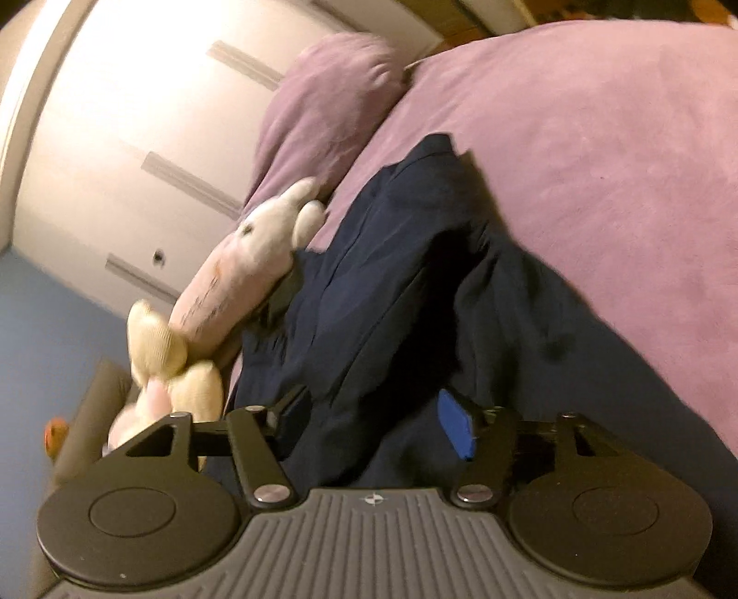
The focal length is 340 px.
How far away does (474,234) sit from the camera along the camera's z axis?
6.68 inches

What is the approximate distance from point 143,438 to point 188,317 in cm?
70.4

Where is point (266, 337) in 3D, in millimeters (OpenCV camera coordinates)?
(-154, 37, 481)

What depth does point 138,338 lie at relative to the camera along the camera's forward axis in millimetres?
710

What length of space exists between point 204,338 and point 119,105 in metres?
1.885

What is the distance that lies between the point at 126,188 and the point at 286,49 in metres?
1.307

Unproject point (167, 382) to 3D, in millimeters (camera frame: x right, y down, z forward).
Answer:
(-503, 170, 720)

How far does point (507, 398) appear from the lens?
132 millimetres

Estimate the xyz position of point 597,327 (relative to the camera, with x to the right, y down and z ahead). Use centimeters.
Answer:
(9.6, 0.6, 12.5)

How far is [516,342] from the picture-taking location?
0.138 meters

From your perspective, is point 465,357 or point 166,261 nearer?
point 465,357

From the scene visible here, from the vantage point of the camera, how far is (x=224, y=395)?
2.298 feet

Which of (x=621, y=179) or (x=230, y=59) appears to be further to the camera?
(x=230, y=59)

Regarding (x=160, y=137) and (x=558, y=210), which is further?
(x=160, y=137)

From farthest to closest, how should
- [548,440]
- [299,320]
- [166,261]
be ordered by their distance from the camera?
[166,261], [299,320], [548,440]

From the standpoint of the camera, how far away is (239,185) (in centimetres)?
187.6

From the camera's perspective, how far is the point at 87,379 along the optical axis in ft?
5.446

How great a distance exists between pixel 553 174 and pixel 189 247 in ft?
7.482

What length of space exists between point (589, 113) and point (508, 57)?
21.4 cm

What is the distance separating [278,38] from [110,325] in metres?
2.264

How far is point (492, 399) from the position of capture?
0.130 metres

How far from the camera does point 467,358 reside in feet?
0.499

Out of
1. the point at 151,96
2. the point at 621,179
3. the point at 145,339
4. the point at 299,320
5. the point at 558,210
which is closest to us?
the point at 621,179
